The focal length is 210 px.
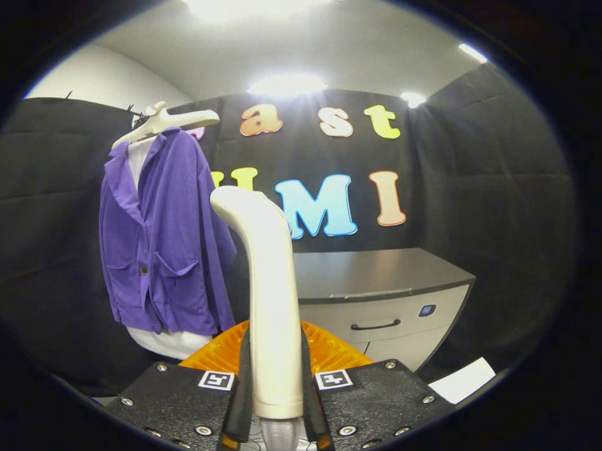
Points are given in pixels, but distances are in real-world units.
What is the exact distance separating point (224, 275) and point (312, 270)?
0.719ft

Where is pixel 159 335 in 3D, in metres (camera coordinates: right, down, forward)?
(-0.365, 0.337, 0.372)

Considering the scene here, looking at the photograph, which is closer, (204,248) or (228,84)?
(204,248)

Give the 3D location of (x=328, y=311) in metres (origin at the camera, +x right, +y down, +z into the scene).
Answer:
(0.056, 0.186, 0.357)

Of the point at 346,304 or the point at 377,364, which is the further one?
the point at 346,304

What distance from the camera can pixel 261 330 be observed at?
0.326 ft

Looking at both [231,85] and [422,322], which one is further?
[231,85]

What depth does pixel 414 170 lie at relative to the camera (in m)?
0.93

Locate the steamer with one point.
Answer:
(268,288)

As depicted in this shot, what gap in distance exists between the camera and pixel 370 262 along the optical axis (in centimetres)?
52.8

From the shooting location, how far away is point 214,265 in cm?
40.8

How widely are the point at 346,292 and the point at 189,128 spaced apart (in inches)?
22.86

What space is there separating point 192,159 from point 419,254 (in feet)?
2.29

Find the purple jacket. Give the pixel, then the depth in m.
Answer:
[162,238], 0.372 m

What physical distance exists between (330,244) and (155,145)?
2.619 ft

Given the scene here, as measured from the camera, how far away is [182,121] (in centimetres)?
40.5

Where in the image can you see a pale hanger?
(165,123)

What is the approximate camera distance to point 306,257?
0.60 m

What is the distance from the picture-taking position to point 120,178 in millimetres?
364

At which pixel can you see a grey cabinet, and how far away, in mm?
(382,295), 355 mm

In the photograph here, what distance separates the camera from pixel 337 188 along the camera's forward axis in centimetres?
93.2
